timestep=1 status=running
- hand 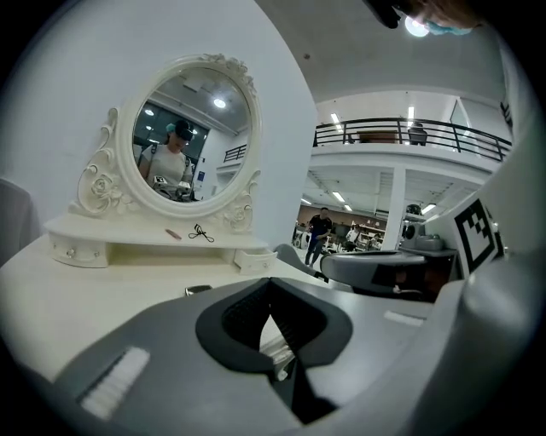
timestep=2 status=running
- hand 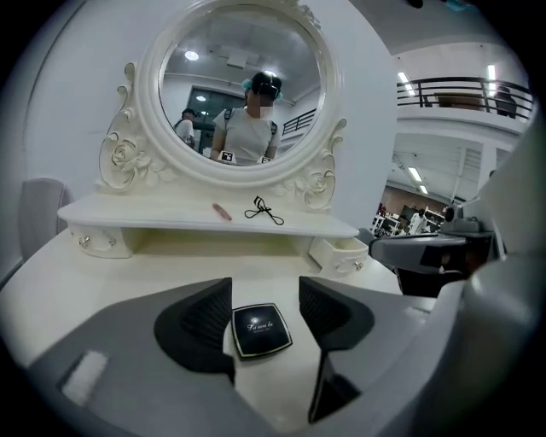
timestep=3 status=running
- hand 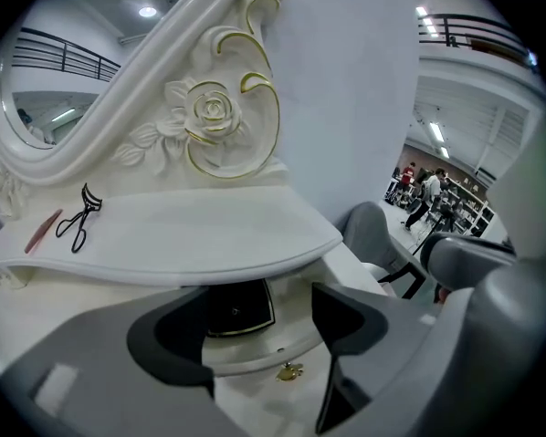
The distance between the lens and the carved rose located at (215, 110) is 11 cm.
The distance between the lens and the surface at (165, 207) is 13 cm.
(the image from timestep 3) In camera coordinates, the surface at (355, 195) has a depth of 38 cm.
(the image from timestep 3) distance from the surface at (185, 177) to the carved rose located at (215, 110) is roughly 9 cm
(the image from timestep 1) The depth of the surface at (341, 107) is 299 cm.
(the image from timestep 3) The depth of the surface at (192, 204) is 14 cm.
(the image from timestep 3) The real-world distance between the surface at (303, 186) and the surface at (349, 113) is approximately 18 cm.
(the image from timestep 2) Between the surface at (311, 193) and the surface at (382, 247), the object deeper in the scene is the surface at (311, 193).
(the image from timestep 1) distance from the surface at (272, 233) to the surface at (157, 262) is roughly 62 cm
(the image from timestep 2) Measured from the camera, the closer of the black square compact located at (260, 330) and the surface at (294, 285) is the black square compact located at (260, 330).
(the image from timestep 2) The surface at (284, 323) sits 14 cm from the camera.
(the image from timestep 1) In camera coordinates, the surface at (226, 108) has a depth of 44 cm.
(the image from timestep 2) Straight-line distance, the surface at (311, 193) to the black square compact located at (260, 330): 35 cm.
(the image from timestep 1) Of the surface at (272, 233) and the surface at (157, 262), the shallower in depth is the surface at (157, 262).
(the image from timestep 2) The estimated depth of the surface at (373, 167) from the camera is 51 cm.
